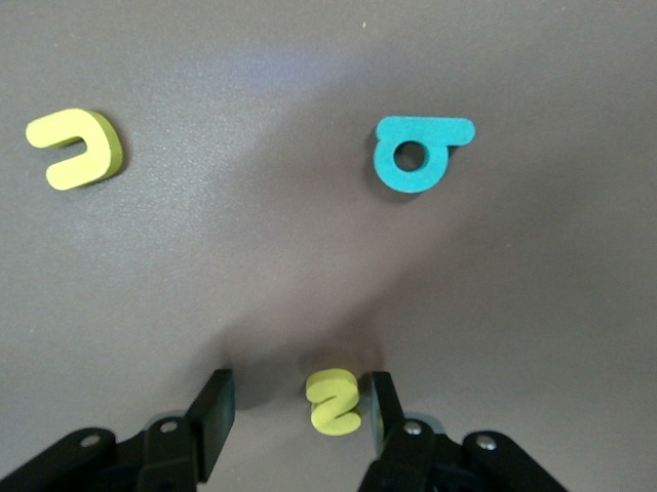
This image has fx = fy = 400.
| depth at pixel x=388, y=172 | 5.2 inches |
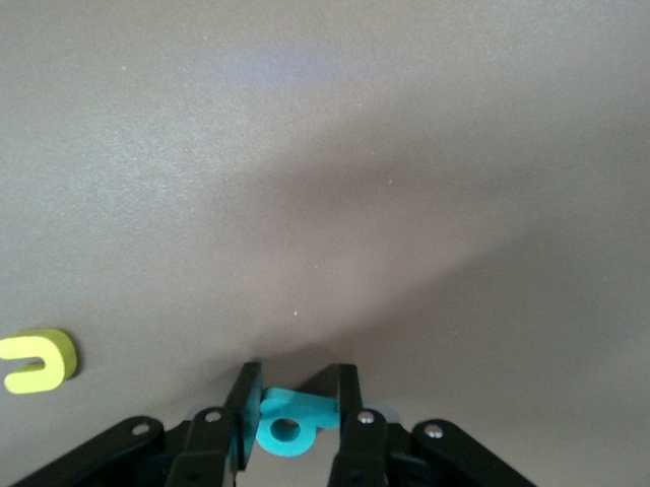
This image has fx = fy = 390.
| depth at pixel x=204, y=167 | 5.7 inches |
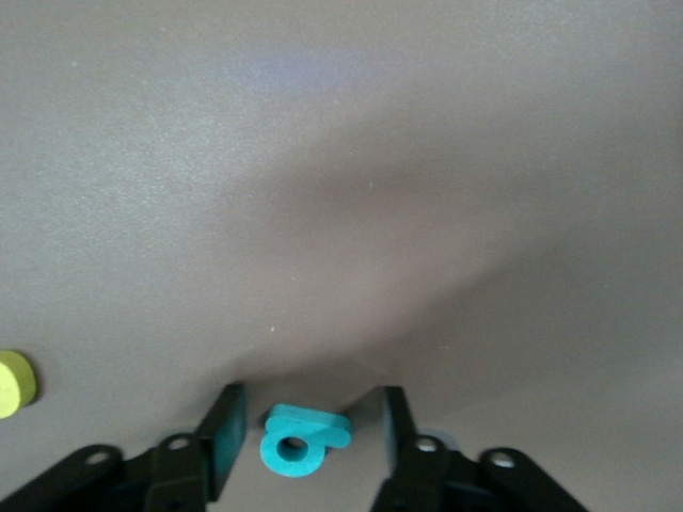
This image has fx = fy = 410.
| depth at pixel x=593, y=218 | 5.7 inches |
